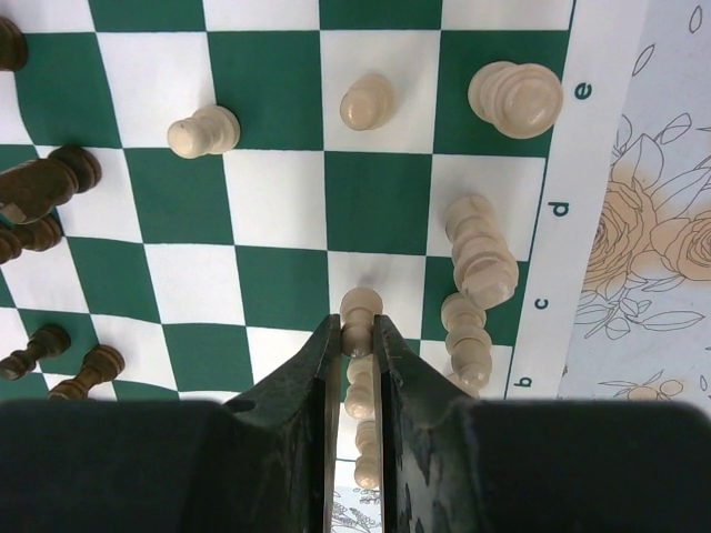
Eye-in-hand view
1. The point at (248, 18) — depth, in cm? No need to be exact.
About 14 centimeters
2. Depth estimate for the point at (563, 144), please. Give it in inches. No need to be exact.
About 5 inches
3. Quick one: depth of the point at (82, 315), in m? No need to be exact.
About 0.20 meters
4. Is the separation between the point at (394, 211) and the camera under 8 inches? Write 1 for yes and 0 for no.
1
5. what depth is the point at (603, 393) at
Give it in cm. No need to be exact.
About 18 centimeters
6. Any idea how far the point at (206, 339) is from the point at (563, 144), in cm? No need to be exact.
About 16 centimeters
